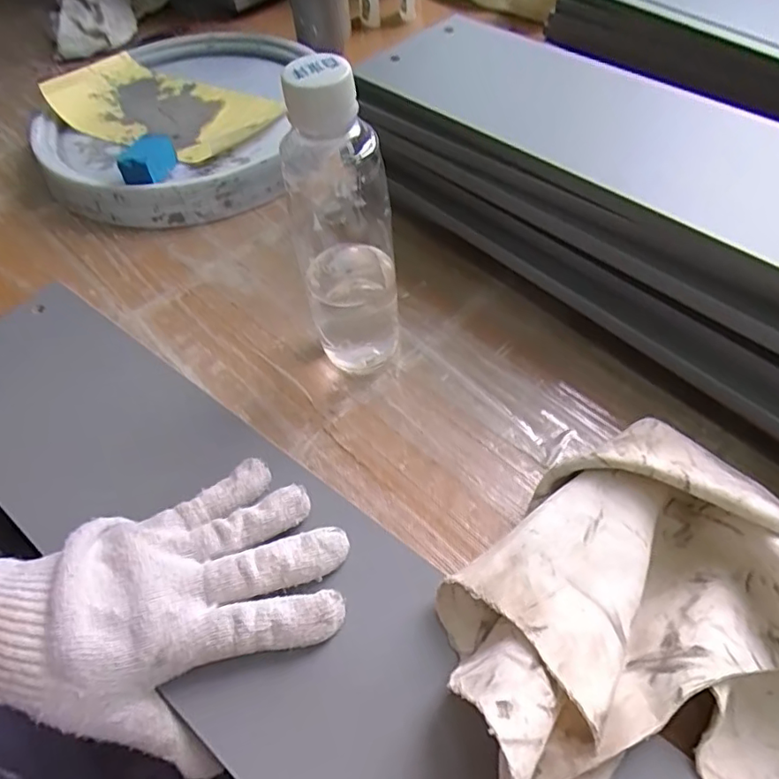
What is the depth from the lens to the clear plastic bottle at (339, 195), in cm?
32.0
